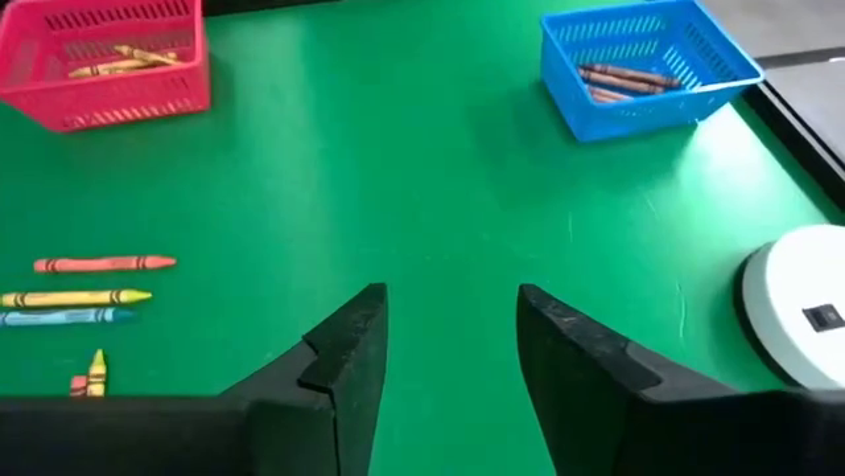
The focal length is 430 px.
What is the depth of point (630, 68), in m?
0.417
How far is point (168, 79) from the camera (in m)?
0.335
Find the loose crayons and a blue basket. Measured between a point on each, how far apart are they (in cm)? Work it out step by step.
Loose crayons: pixel (104, 262), depth ≈ 29.9 cm
Blue basket: pixel (647, 60), depth ≈ 42.1 cm
Gap in the image plane ≈ 48.5 cm
Depth gap = 42.1 - 29.9 = 12.2 cm
Straight-line distance = √(gap in the image plane² + depth gap²) = √(48.5² + 12.2²) = 50.0 cm
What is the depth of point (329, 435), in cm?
5.3
